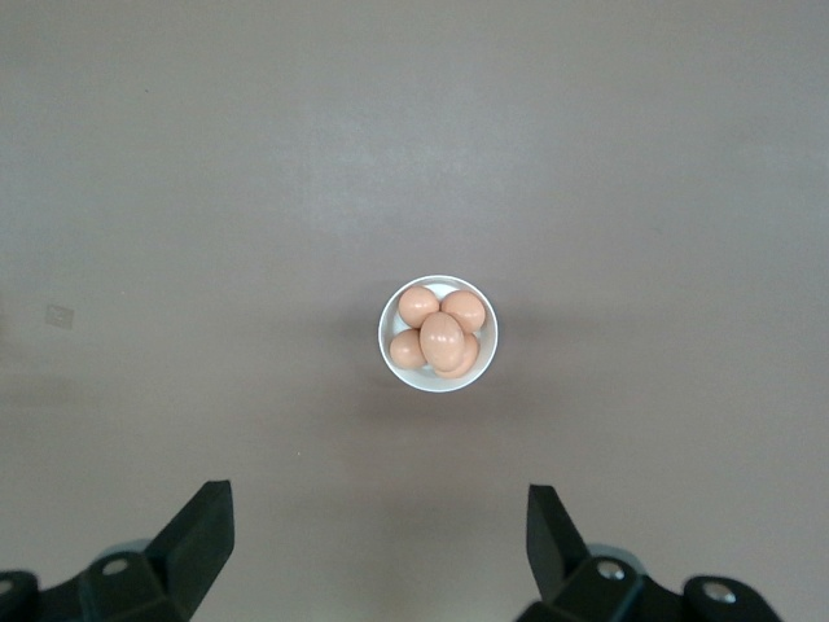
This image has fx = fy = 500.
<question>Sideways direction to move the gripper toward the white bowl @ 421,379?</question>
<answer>right</answer>
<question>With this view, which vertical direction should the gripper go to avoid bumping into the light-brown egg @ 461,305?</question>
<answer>down</answer>
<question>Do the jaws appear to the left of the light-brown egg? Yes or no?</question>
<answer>yes</answer>
